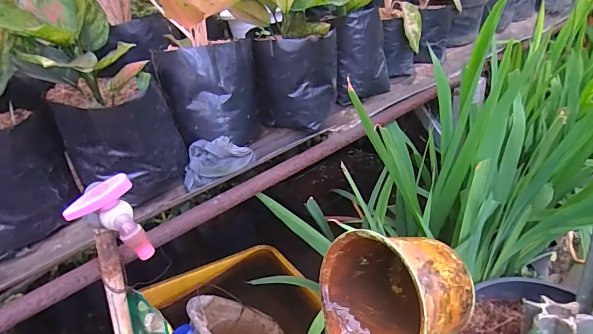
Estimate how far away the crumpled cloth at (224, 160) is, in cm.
58.4
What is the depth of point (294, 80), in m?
0.634
